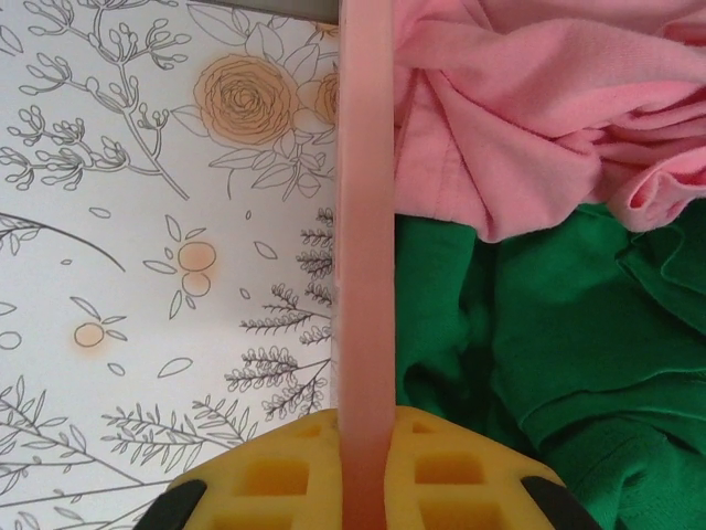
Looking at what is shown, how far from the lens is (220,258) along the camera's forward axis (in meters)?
0.16

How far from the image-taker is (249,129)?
0.551ft

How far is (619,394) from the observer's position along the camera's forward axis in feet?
0.40

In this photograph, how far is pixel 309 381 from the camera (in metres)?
0.16

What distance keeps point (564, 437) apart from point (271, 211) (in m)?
0.12

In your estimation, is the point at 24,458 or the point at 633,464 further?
the point at 24,458

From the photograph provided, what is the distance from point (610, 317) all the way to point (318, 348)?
0.10 metres

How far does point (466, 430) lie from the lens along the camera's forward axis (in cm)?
7.9

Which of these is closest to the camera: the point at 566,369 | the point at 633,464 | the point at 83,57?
the point at 633,464

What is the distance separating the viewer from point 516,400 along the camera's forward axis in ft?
0.43

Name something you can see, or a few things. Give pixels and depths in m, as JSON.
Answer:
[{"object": "pink lattice basket", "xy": [364, 221], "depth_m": 0.085}, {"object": "crumpled green garment", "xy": [531, 354], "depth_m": 0.139}]

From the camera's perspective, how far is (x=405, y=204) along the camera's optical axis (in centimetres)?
14.9

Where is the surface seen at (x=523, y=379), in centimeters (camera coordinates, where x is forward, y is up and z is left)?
(13.5, -3.6, -5.3)

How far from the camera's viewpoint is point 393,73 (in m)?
0.09

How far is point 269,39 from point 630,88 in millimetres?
134

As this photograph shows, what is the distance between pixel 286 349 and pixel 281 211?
0.05m

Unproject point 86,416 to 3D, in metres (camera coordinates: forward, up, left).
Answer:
(0.137, -0.049, 0.087)

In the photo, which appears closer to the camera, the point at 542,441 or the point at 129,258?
the point at 542,441
